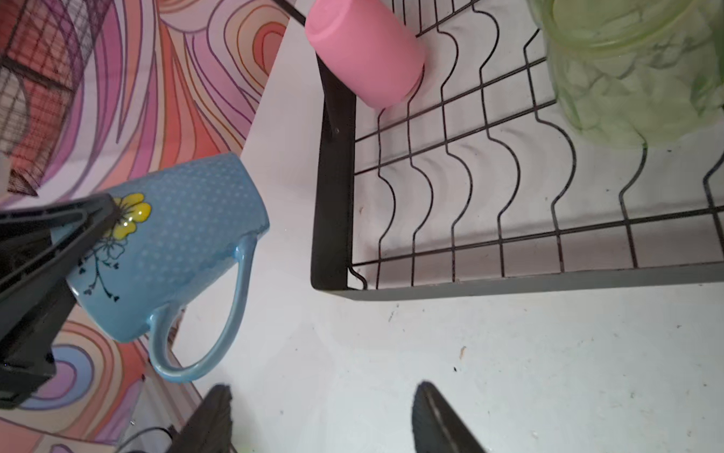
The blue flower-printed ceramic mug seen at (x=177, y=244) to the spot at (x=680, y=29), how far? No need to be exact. about 0.25 m
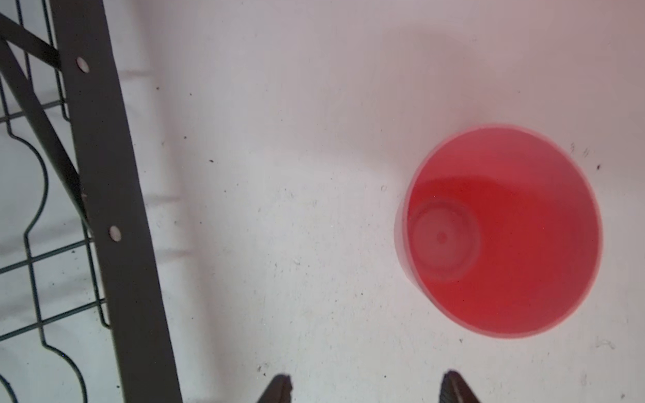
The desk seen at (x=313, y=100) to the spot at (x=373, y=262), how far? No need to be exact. about 0.12 m
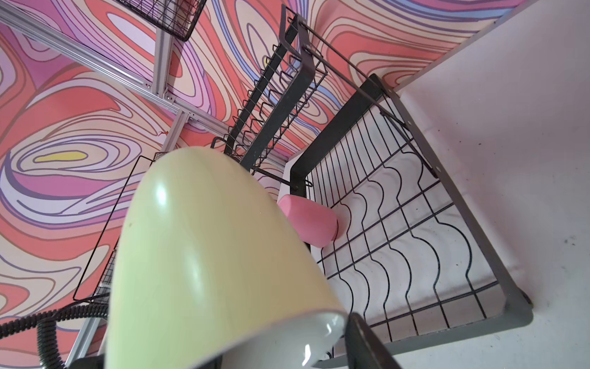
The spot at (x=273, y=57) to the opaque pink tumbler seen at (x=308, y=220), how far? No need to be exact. about 0.28 m
